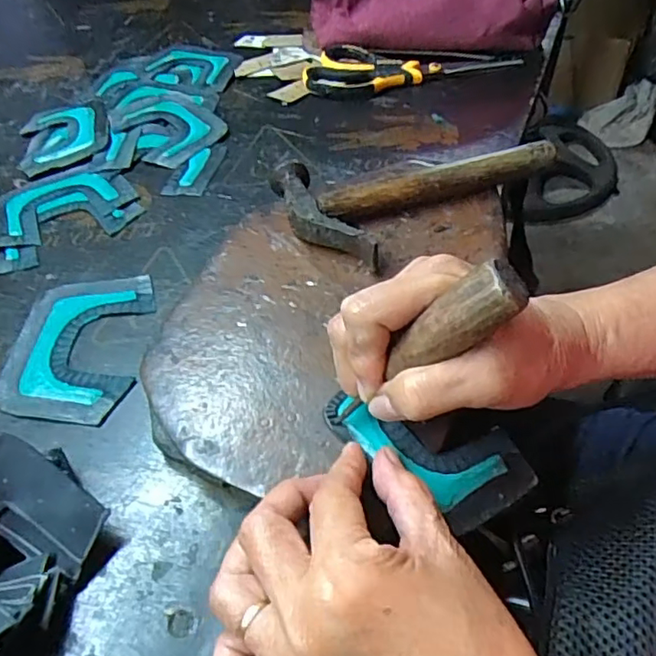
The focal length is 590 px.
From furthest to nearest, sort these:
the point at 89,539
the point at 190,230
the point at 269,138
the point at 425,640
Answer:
the point at 269,138, the point at 190,230, the point at 89,539, the point at 425,640

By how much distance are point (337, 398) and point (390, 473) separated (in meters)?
0.058

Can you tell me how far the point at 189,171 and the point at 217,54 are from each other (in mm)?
204

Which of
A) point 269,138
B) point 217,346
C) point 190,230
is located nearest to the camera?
point 217,346

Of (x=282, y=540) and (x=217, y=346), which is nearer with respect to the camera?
(x=282, y=540)

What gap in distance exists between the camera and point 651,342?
0.279 m

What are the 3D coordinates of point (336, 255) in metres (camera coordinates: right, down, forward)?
(0.005, -0.046, 0.372)

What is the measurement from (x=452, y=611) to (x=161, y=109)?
479mm

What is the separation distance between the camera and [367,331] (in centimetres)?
24.4

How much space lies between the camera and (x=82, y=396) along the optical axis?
33.4cm

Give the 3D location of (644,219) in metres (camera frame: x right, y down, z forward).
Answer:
(0.789, -0.272, 1.469)

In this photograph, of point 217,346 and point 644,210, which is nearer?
point 217,346

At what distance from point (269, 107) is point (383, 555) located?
43.4cm

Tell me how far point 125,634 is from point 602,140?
69.35 inches

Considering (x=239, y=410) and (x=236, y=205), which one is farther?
(x=236, y=205)

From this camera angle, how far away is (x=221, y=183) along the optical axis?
1.519 ft

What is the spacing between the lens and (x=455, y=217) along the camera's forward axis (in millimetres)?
388

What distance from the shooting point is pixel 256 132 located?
507 mm

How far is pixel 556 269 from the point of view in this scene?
135.0 cm

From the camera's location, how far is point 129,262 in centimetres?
40.6

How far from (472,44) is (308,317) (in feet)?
1.238

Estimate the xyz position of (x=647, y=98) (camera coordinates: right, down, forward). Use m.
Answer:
(0.894, -0.644, 1.642)

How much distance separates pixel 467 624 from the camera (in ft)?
0.634
